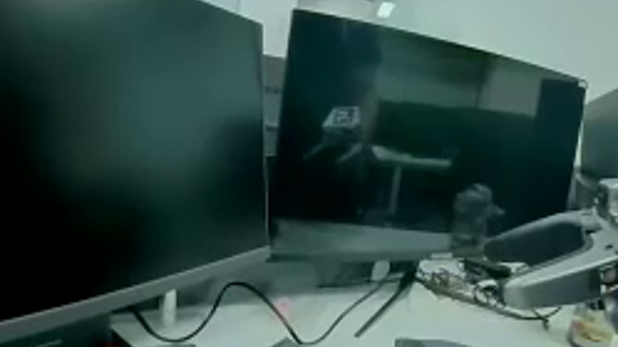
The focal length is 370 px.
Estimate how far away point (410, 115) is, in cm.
56.2
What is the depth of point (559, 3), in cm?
242.8
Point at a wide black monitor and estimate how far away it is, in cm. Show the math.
Pixel: (410, 144)
Edge pixels: (412, 257), (440, 41)
Size in the image = √((440 - 412)² + (257 - 41)²) = 218 px
Physical size ≈ 35.8 cm
Distance = focal length × physical size / size in the image = 370 × 35.8 / 218 = 60.8 cm
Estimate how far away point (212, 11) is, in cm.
42.1
